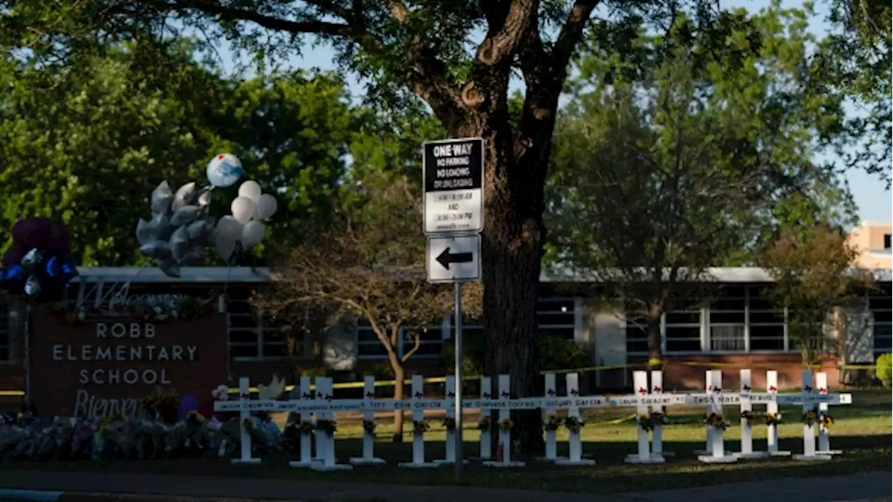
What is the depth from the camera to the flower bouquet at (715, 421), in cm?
1704.7
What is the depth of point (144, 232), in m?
20.703
